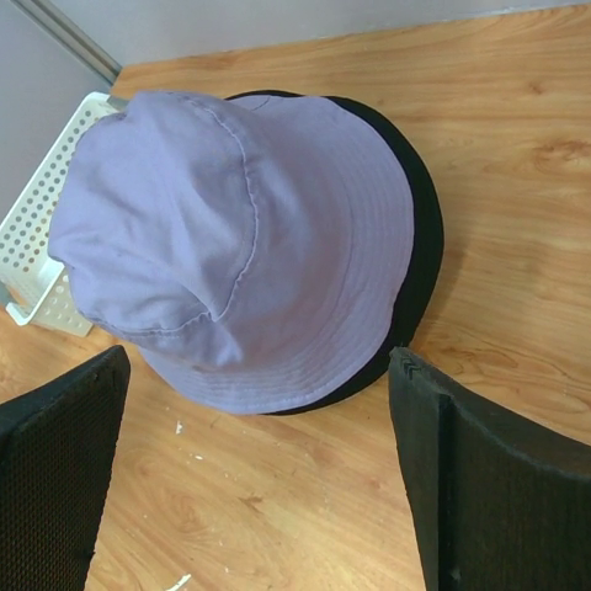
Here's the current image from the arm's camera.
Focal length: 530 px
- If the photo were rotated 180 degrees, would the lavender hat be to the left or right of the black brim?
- right
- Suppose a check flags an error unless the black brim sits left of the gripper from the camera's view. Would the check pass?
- no
